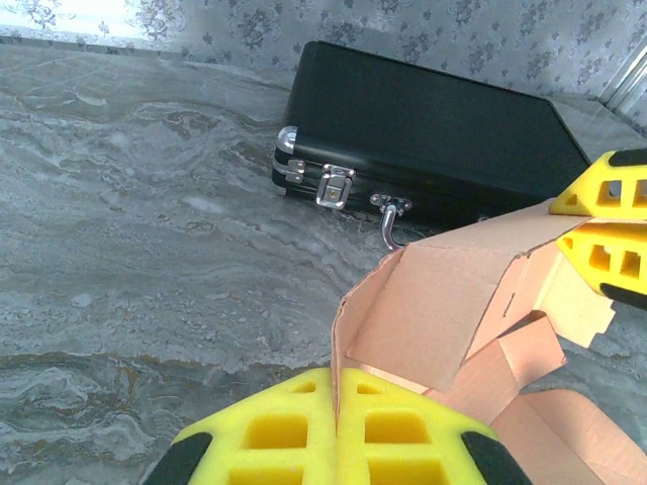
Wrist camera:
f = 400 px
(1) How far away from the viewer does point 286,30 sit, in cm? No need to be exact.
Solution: 51 cm.
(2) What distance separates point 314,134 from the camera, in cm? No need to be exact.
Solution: 31 cm.
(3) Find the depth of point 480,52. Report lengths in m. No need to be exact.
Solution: 0.60 m.
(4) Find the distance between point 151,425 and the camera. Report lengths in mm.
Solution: 208 mm.
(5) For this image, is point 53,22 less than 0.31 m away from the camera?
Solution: No.
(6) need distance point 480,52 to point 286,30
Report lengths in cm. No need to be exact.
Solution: 30 cm.
